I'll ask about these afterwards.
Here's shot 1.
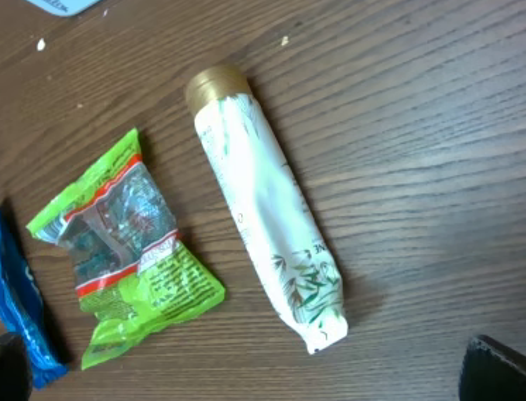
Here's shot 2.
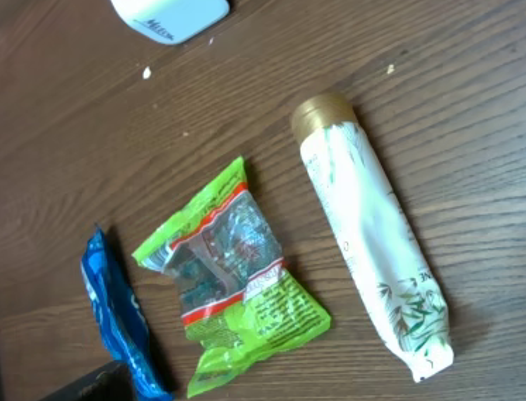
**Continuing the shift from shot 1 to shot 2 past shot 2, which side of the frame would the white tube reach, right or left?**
right

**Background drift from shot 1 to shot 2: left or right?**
right

